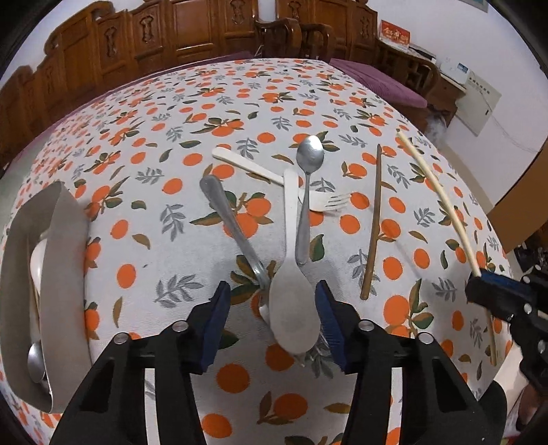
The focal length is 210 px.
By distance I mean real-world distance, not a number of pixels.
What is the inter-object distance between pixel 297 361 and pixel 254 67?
548mm

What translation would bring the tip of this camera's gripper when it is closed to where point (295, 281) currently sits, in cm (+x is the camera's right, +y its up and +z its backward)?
(1.5, 0.2, -1.0)

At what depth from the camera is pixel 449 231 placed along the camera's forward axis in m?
0.18

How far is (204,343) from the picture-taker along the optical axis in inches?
2.72

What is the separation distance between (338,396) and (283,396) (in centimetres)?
3.8

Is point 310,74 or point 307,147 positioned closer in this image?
point 307,147

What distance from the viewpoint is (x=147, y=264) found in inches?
5.71

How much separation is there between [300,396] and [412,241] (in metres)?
0.16

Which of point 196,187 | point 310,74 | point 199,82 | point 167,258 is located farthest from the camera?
point 310,74

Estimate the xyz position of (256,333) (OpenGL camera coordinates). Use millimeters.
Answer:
(-11, -66, -128)

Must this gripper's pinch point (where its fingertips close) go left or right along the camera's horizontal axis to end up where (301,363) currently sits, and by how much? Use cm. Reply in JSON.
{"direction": "right", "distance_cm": 1.9}

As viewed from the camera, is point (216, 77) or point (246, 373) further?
point (216, 77)

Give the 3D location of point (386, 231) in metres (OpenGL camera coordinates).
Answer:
(0.103, 0.001, -0.173)

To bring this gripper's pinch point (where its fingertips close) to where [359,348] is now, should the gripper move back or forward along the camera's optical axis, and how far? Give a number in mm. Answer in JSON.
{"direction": "back", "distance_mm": 65}

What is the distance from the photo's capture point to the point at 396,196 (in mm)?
197

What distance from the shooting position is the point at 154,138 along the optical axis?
0.23m

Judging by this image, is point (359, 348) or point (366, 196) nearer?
point (359, 348)

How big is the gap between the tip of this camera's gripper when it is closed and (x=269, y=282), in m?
0.01

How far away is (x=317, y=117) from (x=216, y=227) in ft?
0.71

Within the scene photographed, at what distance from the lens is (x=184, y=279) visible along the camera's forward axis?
0.467 feet

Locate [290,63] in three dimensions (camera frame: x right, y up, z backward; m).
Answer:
(0.044, 0.451, -0.426)

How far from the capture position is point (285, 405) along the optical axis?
10.3cm

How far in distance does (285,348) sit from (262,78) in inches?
17.45

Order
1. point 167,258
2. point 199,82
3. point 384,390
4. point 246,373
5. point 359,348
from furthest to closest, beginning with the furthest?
point 199,82
point 167,258
point 246,373
point 359,348
point 384,390

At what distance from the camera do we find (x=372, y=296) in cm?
14.3

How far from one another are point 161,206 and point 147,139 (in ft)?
0.43

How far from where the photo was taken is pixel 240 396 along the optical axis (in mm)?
104
